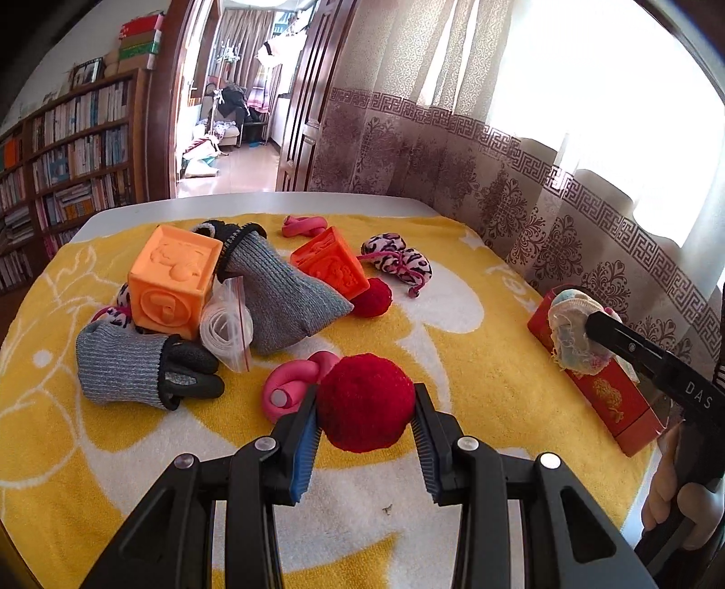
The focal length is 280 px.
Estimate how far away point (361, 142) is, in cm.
59.5
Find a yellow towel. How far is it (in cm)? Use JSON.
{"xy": [374, 490], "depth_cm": 15.1}
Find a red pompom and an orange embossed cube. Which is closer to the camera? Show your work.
Red pompom: at (366, 397), depth ≈ 9.9 cm
Orange embossed cube: at (326, 258), depth ≈ 22.7 cm
Compare the depths: 9.9 < 22.7
Closer to the camera: red pompom
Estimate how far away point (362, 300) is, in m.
0.26
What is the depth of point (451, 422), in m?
0.09
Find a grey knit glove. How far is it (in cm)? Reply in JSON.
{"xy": [290, 305], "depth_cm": 18.6}
